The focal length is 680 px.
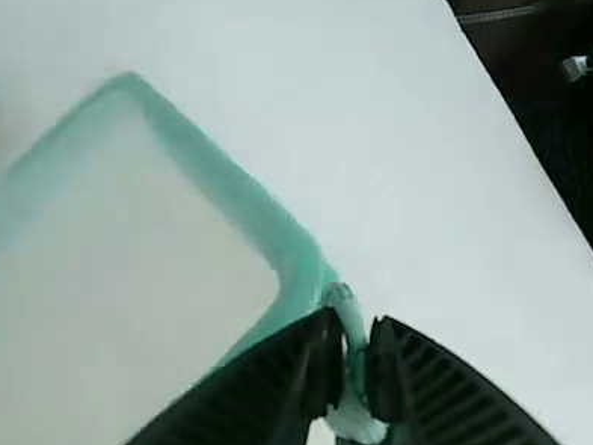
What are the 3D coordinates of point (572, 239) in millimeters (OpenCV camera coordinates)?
(210, 13, 506)

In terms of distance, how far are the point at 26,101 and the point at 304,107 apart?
16.3 cm

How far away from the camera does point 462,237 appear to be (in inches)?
18.09

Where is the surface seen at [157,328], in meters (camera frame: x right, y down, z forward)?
(-0.069, 0.053, 0.354)

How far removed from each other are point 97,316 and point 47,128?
0.103 m

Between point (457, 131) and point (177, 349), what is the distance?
0.872ft

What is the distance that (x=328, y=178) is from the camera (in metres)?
0.432

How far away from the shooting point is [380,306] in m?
0.411

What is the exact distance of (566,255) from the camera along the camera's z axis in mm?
496

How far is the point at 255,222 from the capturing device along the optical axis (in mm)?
399

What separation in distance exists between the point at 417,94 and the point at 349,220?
130 mm

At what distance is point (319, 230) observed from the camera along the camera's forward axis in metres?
0.414

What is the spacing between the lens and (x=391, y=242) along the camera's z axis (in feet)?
1.420

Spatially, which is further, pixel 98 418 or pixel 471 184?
pixel 471 184

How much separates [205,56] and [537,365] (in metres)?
0.293

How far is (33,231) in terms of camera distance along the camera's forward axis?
0.348 m

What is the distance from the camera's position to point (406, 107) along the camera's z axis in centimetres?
48.6

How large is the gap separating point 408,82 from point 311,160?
11.7cm

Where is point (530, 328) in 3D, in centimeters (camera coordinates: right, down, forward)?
(15.8, 7.2, 45.3)
